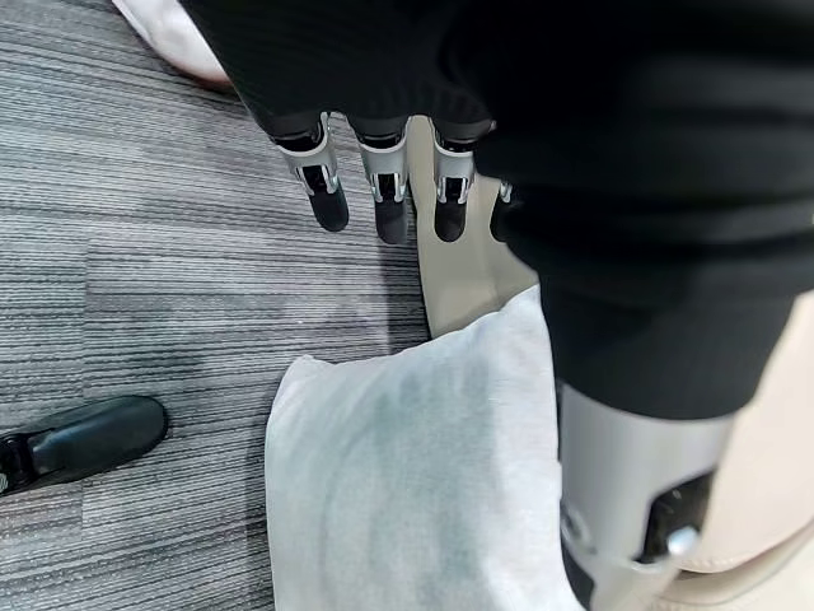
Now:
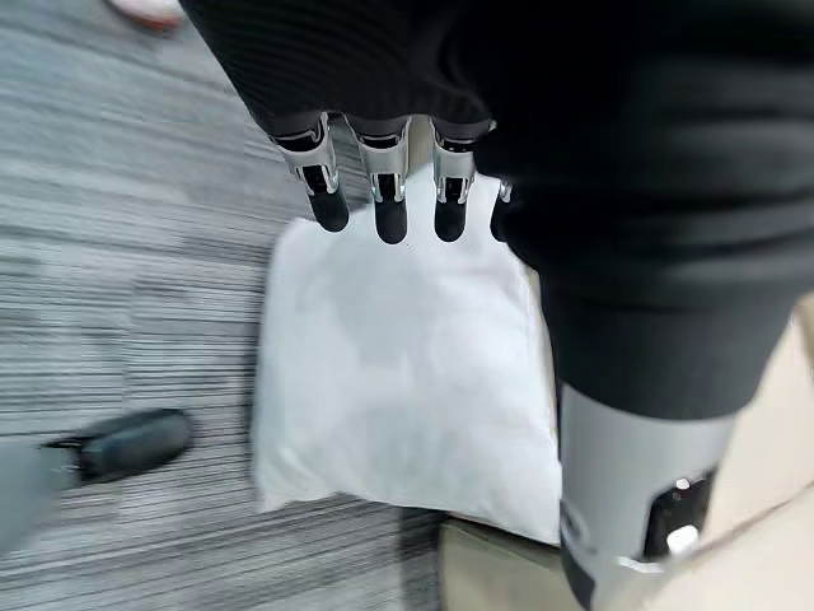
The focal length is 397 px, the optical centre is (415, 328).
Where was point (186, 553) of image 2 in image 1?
[161, 557]
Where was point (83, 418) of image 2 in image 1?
[32, 410]
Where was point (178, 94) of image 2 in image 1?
[134, 41]
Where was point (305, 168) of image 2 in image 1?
on the gripper
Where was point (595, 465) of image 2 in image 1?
on the gripper
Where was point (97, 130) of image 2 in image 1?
[41, 83]
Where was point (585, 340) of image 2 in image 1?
on the gripper
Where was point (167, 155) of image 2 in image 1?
[122, 108]
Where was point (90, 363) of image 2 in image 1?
[41, 346]
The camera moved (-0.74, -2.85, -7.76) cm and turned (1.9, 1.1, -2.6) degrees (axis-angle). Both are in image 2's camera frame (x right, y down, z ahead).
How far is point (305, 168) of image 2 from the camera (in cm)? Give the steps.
In image 1: it moves with the camera, so can't triangulate
Depth: about 14.6 cm
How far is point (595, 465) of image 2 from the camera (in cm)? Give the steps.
In image 1: it moves with the camera, so can't triangulate
Depth: about 7.0 cm
